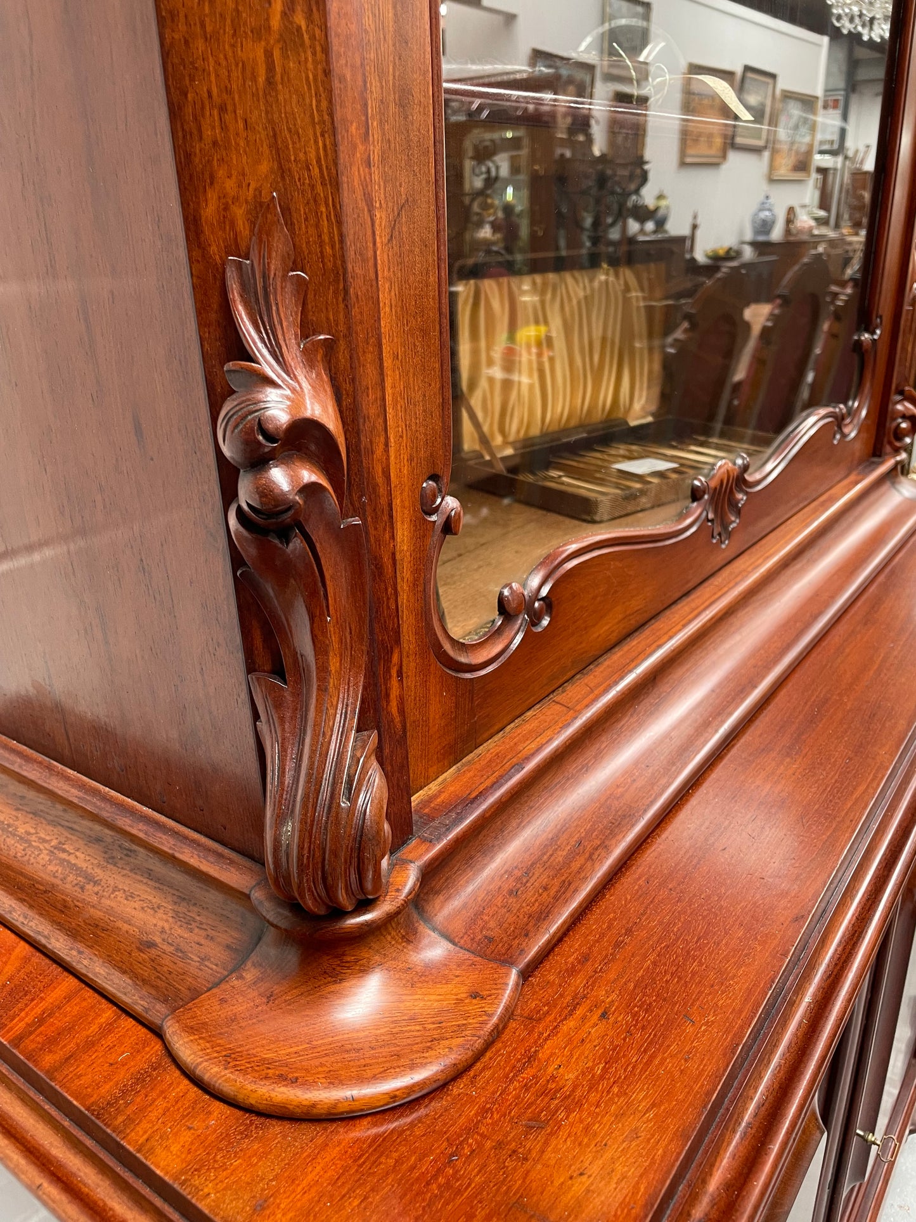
greater camera distance (the rounded wooden ledge @ <343, 1021>, the spot at pixel <714, 857>) ... The spot at pixel <714, 857>.
the carved acanthus leaf ornament @ <300, 588> distance from viewpoint ... 17.5 in.
the rounded wooden ledge @ <343, 1021> → the carved acanthus leaf ornament @ <300, 588> length ... 6.4 in.
the spot at pixel <444, 725> distance from viewpoint ... 21.2 in.
